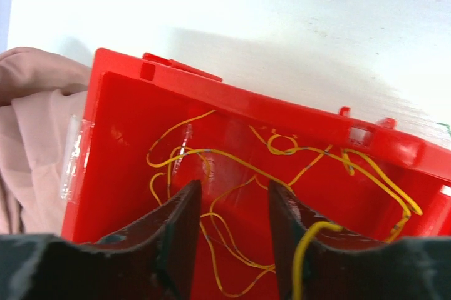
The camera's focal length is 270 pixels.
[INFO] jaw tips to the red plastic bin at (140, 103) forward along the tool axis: 35 mm
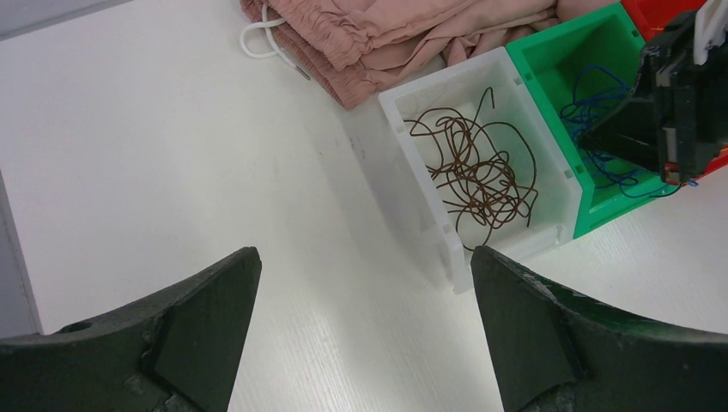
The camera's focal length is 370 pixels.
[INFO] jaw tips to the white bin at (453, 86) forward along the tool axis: 213 mm
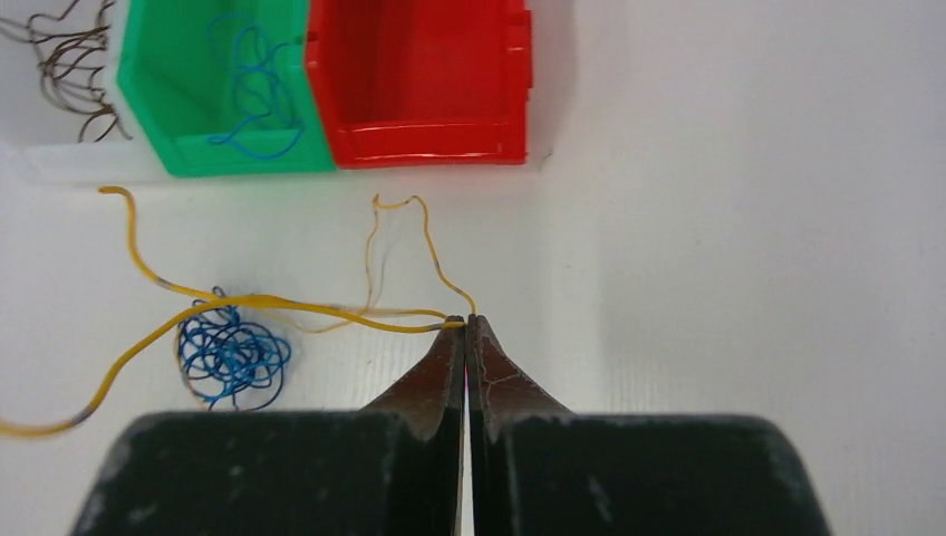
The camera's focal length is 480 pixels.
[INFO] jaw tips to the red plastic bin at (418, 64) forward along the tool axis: 242 mm
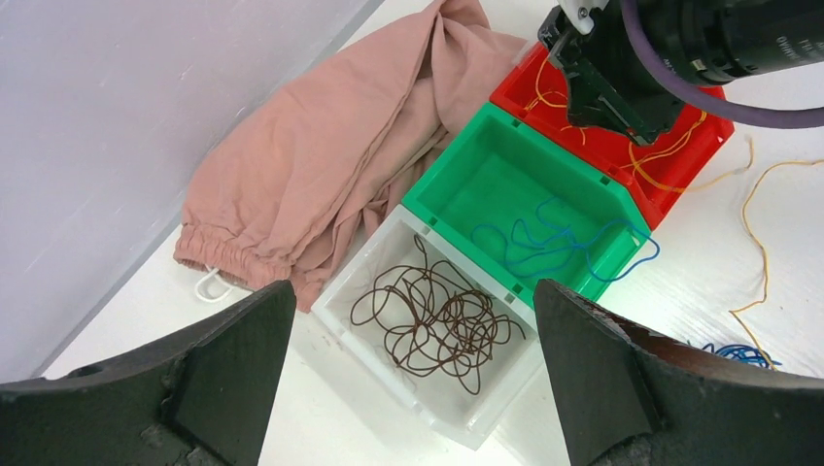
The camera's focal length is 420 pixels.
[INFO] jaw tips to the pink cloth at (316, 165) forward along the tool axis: 233 mm
